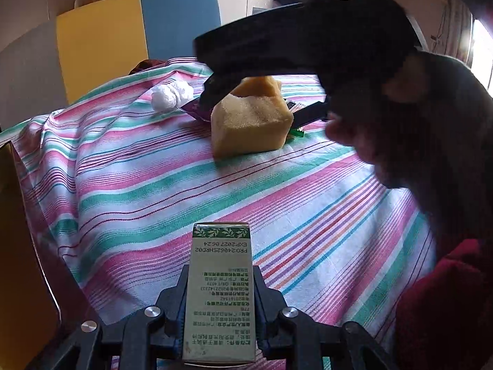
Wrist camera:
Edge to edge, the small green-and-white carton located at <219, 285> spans 0.029 m.
